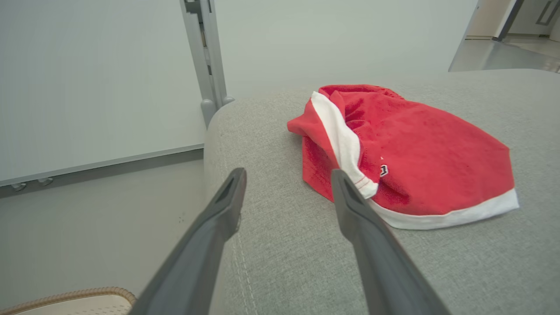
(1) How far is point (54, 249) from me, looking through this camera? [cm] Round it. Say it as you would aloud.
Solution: fifty-four centimetres
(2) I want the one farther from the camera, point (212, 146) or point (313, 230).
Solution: point (212, 146)
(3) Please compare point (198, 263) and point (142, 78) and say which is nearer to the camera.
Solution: point (198, 263)
